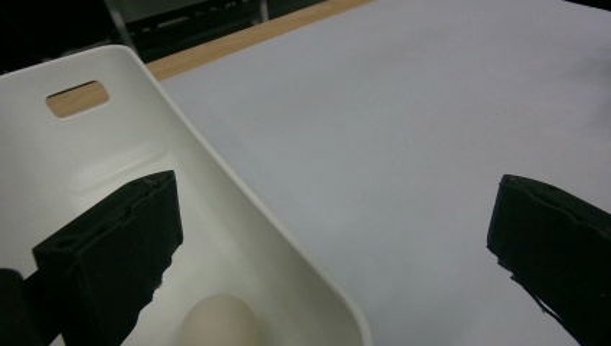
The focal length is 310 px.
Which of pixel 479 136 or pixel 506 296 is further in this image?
pixel 479 136

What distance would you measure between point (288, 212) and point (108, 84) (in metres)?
0.178

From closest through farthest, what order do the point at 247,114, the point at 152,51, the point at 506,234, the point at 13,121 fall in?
the point at 506,234 < the point at 13,121 < the point at 247,114 < the point at 152,51

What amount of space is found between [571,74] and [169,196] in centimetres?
45.7

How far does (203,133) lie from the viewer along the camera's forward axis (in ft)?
1.020

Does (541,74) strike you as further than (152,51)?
No

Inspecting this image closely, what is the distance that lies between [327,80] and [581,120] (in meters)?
0.259

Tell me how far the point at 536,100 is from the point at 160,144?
38.3 cm

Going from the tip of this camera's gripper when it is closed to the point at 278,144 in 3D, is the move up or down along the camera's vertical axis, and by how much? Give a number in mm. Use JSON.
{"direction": "up", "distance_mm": 34}

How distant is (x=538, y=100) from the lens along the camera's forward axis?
1.077 feet

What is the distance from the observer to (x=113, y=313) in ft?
0.203

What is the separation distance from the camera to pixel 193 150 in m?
0.193

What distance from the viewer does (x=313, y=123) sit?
0.315 metres

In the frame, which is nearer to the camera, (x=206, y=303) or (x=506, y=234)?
(x=506, y=234)

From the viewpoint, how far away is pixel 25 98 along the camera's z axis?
222mm

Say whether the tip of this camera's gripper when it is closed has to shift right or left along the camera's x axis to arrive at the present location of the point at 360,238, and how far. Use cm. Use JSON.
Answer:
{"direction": "right", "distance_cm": 3.0}

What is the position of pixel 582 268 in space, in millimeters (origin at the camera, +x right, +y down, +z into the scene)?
(56, 19, 62)

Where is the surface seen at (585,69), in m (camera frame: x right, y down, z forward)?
(0.328, -0.121, 0.364)

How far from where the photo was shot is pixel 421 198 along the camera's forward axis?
248mm

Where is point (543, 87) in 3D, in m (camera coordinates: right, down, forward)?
(0.264, -0.095, 0.344)

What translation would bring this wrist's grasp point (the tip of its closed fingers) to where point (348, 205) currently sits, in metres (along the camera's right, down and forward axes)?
(0.024, 0.018, 0.132)

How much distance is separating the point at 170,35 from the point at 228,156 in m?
1.985

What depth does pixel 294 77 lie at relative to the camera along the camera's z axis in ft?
1.225

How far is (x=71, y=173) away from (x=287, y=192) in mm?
184

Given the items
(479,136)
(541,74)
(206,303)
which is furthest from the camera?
(541,74)

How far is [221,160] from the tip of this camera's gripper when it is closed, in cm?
6.3

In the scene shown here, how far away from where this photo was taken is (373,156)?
0.281 meters
